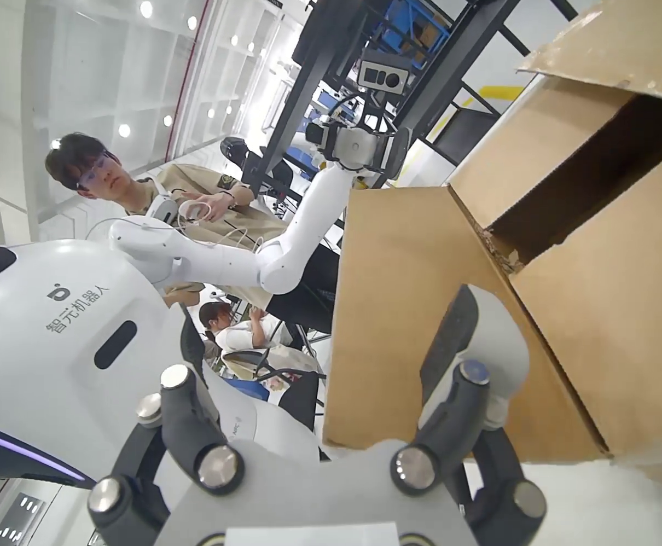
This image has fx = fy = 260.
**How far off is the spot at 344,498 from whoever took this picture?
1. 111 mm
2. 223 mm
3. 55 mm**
3

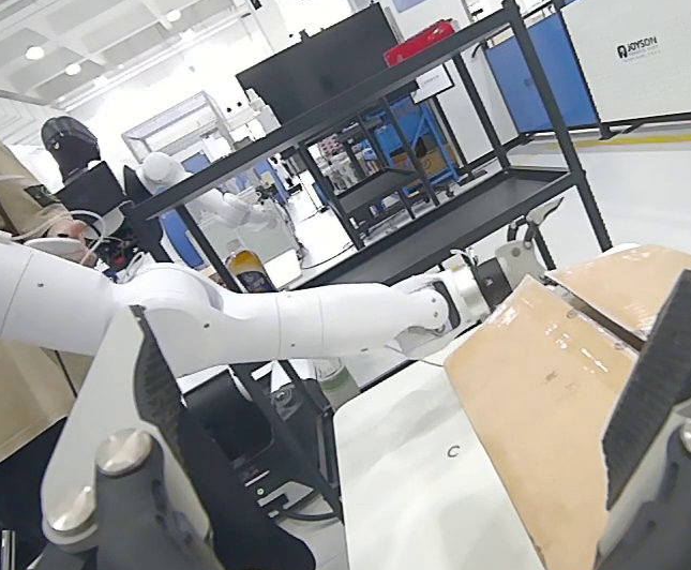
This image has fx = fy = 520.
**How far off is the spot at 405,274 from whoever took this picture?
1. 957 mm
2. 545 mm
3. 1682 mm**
1

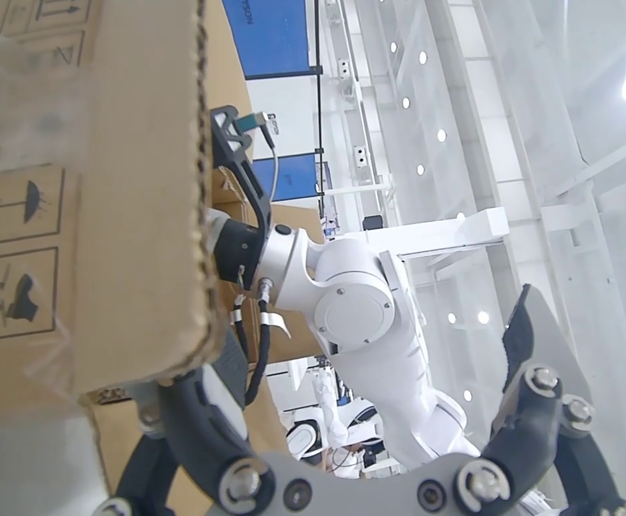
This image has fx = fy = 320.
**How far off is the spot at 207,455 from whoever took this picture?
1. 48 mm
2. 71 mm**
2

